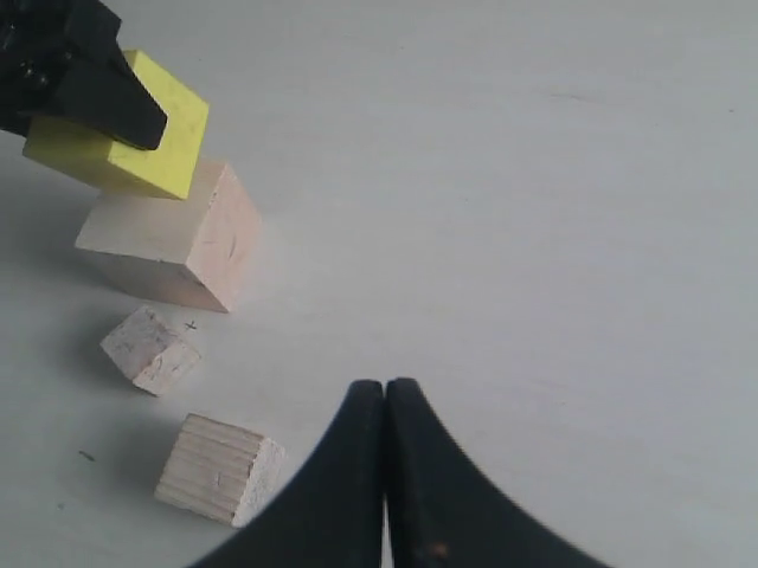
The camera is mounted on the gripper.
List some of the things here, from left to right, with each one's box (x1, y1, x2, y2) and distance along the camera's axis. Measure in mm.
- wooden block: [76, 159, 259, 312]; 362 mm
- wooden block: [101, 306, 200, 396]; 376 mm
- wooden block: [155, 414, 285, 528]; 329 mm

